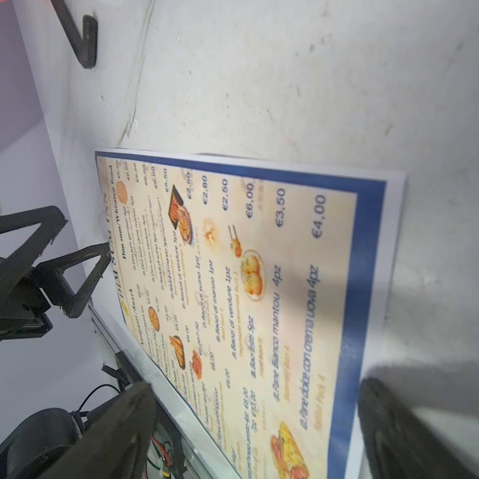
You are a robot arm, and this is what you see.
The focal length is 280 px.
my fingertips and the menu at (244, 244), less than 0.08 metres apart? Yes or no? Yes
